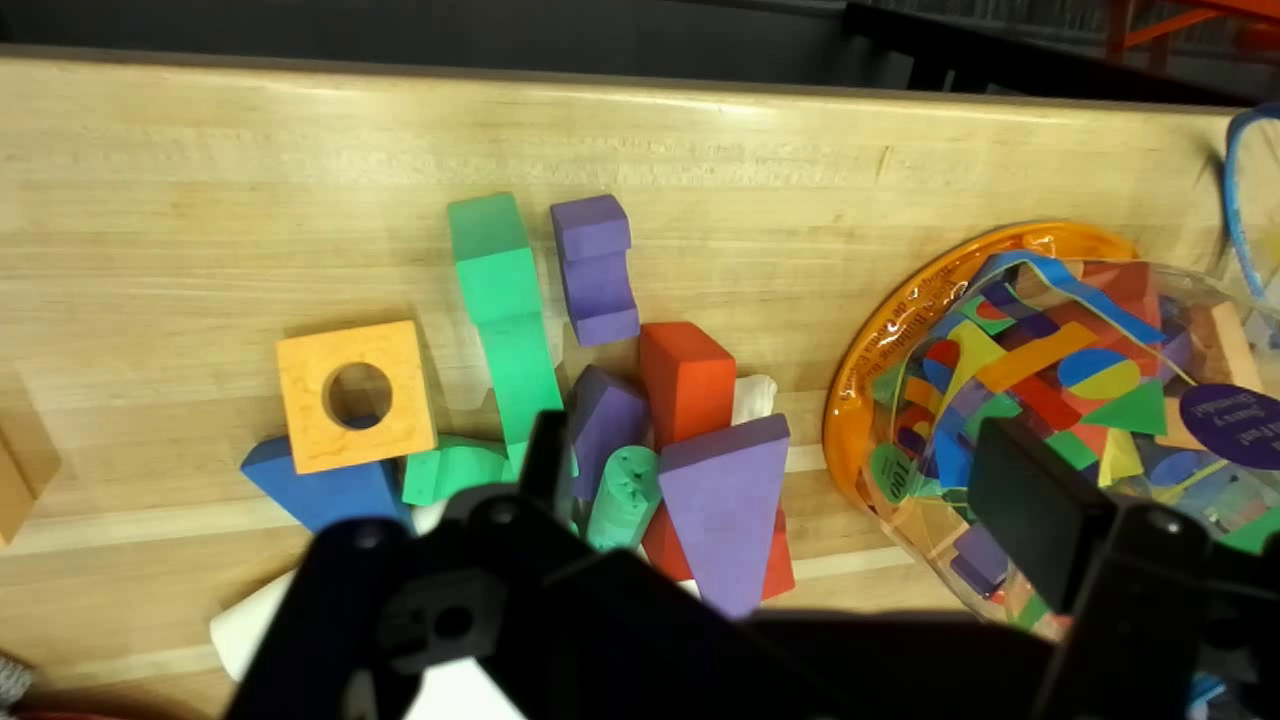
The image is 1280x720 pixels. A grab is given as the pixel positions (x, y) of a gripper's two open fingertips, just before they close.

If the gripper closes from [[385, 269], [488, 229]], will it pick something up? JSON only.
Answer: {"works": false, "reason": "finger_hits_object"}

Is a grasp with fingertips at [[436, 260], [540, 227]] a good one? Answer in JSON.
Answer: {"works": true}

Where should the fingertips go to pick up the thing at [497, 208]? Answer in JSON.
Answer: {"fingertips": [[437, 276], [549, 250]]}

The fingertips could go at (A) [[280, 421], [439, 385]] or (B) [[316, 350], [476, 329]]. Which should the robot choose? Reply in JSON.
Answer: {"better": "A", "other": "finger_hits_object"}

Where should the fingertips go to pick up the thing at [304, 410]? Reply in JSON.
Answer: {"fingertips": [[272, 401], [438, 371]]}

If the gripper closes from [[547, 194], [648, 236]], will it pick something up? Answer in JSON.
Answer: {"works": false, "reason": "blocked"}

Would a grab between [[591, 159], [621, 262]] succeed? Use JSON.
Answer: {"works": true}

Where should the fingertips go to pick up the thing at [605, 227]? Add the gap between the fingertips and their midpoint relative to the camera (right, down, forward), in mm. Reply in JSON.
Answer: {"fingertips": [[596, 267], [600, 160]], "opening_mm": 62, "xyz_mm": [-23, -81, 407]}

